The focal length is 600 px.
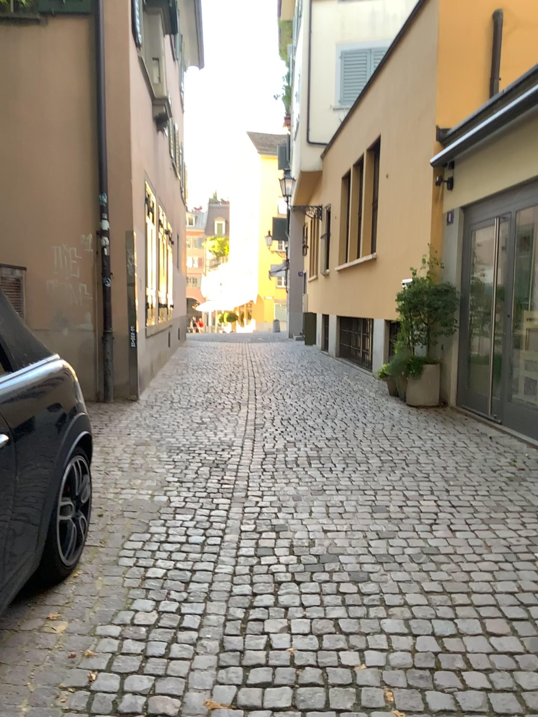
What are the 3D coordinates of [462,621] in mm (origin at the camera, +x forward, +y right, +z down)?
(2369, 773, 1078)

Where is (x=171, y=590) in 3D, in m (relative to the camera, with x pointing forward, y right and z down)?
(2.66, -0.43, 1.07)

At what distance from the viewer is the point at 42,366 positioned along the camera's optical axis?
2.35 m

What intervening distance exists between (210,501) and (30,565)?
1.83m

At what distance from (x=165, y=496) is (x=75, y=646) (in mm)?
1734

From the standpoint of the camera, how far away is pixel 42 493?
223cm

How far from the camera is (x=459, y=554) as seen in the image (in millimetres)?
2980

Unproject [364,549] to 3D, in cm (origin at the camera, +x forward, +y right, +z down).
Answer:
(308, 50, 103)

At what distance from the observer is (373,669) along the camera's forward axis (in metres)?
2.11

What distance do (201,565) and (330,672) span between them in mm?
989

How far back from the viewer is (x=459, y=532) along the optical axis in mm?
3273

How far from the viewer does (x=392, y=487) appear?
4.09 metres

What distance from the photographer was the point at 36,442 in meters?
2.22

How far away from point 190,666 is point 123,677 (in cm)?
24

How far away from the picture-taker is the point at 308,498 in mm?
3916

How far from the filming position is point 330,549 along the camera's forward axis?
3102mm
